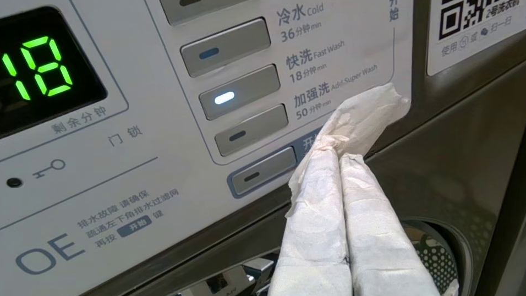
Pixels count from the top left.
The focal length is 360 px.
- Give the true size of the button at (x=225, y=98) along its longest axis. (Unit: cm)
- 2.7cm
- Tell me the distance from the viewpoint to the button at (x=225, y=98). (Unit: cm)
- 11.5cm
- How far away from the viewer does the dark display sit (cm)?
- 8.5cm
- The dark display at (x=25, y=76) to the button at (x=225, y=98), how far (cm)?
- 5.1cm
